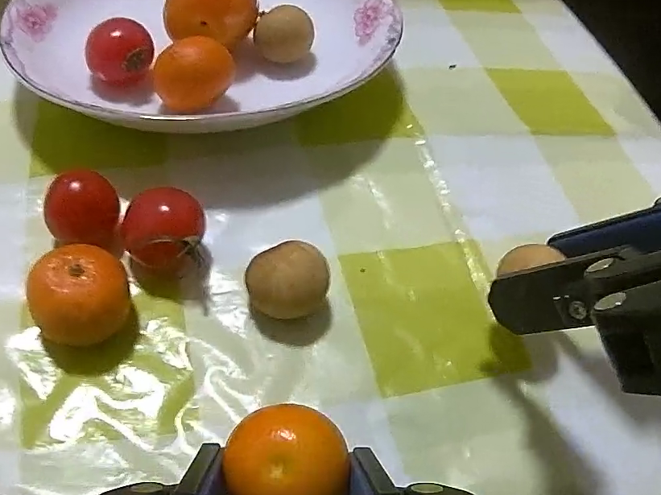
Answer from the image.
- Ranking the small red cherry tomato at [119, 51] and the small round orange mandarin by distance from the camera, which comes out farther? Answer in a sentence.
- From the camera's viewpoint, the farther of the small red cherry tomato at [119, 51] and the small round orange mandarin is the small red cherry tomato.
- Ranking the green-and-white checked plastic tablecloth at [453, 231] and the lone longan by distance from the camera, which comes out farther? Answer in a sentence.
- From the camera's viewpoint, the farther of the green-and-white checked plastic tablecloth and the lone longan is the green-and-white checked plastic tablecloth.
- For my lab report, what is the width of the lone longan? Roughly is fine. Tell me briefly.
- The estimated width of the lone longan is 3 centimetres.
- Compute the depth of the large orange-red tomato at [209, 6] in camera coordinates. Roughly is fine. Answer in a sentence.
- The large orange-red tomato at [209, 6] is at a depth of 23 centimetres.
